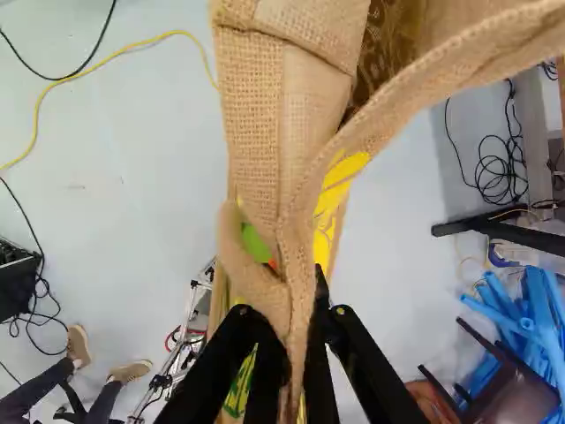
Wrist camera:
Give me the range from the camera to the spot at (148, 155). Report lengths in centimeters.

114.5 cm.

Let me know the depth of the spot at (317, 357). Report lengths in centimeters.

9.9 cm.

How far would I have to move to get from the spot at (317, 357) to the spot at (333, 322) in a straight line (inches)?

1.1 in.

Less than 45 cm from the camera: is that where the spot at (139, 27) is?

No.

